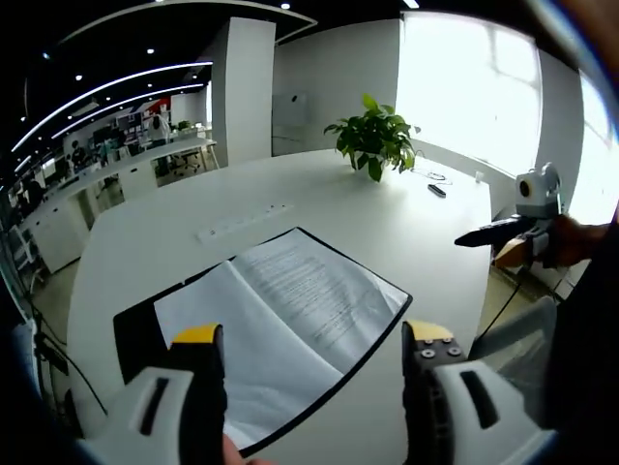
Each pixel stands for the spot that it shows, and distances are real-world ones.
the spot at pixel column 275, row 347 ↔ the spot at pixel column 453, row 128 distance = 98.5 inches
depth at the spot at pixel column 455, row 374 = 1.8 inches
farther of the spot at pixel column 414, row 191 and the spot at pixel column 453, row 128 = The spot at pixel column 453, row 128
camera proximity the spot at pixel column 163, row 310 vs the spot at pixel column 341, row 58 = The spot at pixel column 163, row 310
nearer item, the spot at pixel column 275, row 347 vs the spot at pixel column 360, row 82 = The spot at pixel column 275, row 347
